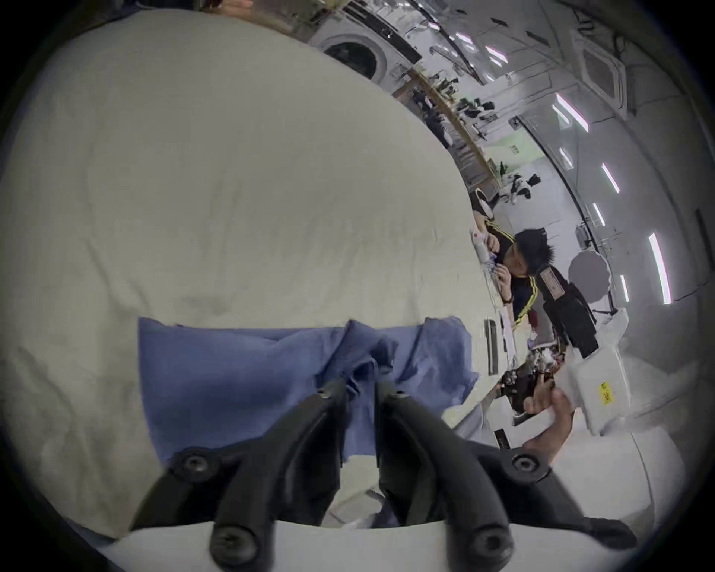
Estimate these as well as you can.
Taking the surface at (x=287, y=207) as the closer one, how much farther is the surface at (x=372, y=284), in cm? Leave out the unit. 5.9
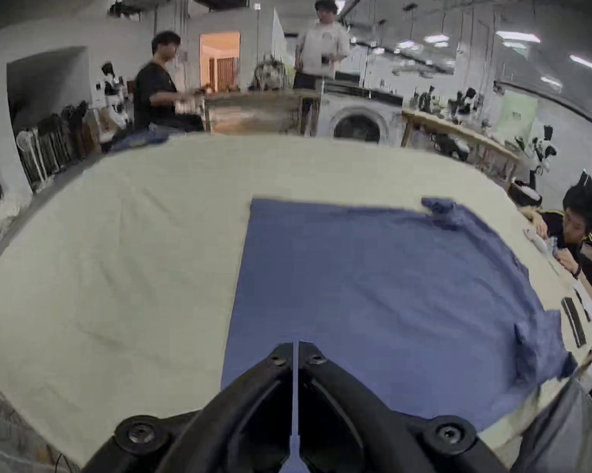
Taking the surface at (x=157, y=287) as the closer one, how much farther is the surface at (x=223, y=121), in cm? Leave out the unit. 138.8
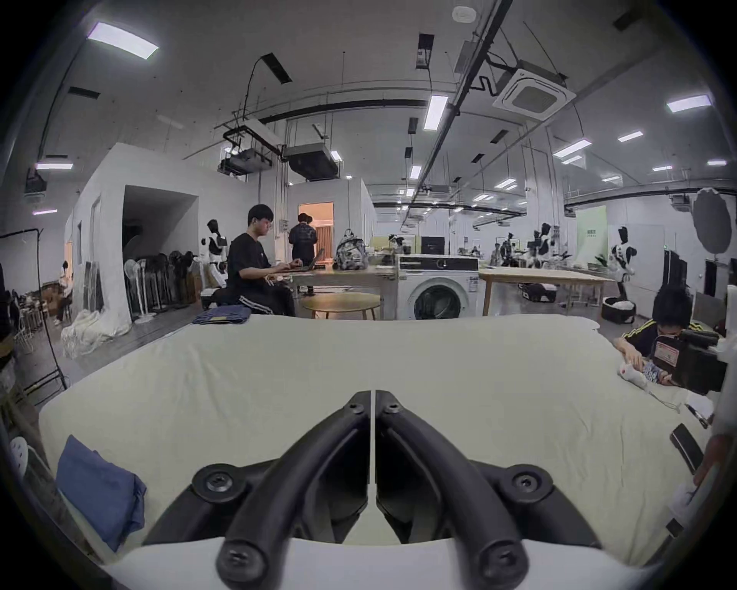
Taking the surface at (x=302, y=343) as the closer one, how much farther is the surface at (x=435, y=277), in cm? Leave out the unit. 72.7
